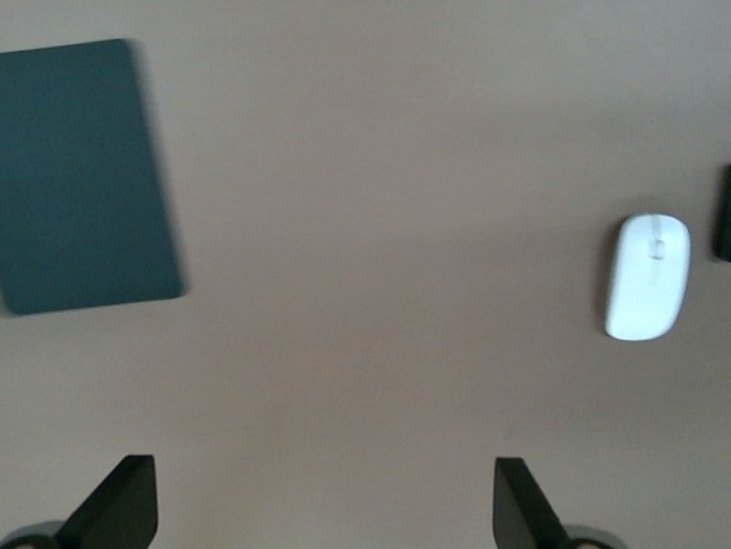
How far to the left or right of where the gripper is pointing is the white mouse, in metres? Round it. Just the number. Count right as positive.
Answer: 0.25
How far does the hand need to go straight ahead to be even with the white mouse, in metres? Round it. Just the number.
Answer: 0.31
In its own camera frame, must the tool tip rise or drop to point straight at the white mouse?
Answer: up
